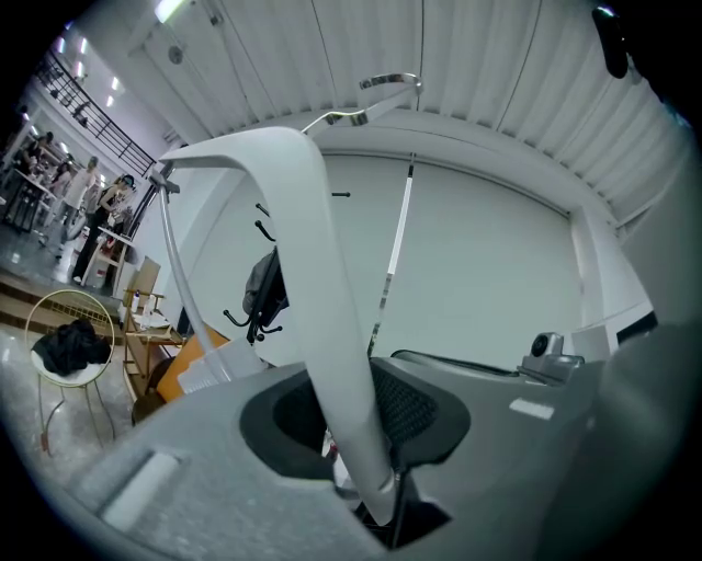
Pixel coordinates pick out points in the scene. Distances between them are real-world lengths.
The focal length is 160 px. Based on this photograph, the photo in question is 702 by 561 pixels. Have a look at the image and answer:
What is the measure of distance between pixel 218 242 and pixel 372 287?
1.46m

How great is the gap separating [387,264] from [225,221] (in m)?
1.59

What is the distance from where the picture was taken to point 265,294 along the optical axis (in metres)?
0.54

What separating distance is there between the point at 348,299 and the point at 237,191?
210.2 cm

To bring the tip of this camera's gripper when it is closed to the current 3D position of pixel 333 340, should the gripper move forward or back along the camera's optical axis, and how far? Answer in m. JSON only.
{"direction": "back", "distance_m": 0.034}

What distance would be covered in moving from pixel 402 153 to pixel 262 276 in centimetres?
152.4

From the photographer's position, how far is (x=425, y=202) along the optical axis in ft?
3.66

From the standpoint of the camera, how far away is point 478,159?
3.427 feet

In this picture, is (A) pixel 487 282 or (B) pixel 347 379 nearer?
(B) pixel 347 379

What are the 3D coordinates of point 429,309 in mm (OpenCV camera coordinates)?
(455, 179, 910)

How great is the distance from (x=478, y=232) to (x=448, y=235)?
0.26 meters

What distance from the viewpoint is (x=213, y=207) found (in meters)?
1.32

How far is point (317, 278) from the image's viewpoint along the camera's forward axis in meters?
0.08

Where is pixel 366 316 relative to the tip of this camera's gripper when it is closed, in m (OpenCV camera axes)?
(0.080, 0.162, 0.834)

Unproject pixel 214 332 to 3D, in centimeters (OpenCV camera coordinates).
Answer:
(-92.3, 36.1, 89.9)

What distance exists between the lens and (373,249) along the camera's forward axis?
105.5 cm

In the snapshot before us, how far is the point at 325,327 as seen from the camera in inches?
3.02

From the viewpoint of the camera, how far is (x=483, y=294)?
0.89 meters

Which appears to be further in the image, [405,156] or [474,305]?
[405,156]

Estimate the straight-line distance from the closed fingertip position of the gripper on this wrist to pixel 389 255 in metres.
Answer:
0.97

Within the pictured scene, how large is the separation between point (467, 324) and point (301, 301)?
3.580ft

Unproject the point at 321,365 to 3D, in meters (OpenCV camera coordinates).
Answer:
(-0.015, 0.043, 0.075)

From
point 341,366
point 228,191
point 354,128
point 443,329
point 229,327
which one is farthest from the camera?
point 228,191

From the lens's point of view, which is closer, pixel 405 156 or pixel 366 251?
pixel 366 251

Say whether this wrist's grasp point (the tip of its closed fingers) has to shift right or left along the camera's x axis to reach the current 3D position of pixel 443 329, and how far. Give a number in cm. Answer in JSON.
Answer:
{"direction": "right", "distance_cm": 52.6}

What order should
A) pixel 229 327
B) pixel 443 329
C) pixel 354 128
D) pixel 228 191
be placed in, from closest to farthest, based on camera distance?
1. pixel 443 329
2. pixel 229 327
3. pixel 354 128
4. pixel 228 191

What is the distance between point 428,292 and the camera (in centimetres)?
93.8
